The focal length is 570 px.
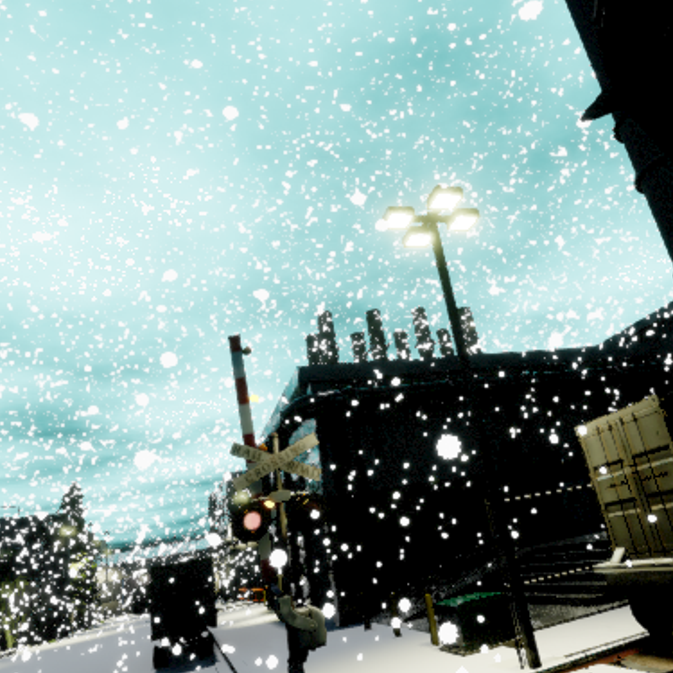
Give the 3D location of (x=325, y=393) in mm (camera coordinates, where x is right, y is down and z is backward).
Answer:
(-275, 2467, -25715)

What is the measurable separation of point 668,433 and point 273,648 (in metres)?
16.7

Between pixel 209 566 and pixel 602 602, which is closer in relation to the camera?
pixel 602 602

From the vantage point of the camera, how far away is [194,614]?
22.6m

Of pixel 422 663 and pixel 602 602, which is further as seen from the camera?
pixel 602 602

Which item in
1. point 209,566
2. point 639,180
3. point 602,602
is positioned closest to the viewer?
point 639,180

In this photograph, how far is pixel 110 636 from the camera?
5435 centimetres

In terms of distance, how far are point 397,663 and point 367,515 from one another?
1178 centimetres

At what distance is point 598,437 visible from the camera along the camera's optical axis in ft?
37.2

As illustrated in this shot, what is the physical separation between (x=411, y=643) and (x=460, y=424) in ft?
43.9

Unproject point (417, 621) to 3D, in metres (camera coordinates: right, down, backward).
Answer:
(3.01, 10.00, -20.70)

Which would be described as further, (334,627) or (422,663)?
(334,627)

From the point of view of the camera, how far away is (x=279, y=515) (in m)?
12.3

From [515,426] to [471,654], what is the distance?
656 inches

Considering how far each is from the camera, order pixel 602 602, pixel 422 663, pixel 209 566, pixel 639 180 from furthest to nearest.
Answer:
pixel 209 566
pixel 602 602
pixel 422 663
pixel 639 180

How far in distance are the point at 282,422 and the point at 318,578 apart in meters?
9.20

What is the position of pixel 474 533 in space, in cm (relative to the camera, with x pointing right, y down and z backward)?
(652, 899, -2639)

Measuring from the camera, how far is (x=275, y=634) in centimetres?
2562

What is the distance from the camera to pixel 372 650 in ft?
53.8

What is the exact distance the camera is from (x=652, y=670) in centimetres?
929

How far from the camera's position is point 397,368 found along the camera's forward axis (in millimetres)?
27504

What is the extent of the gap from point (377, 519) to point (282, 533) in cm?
1442

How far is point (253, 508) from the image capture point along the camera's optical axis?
12.0 metres
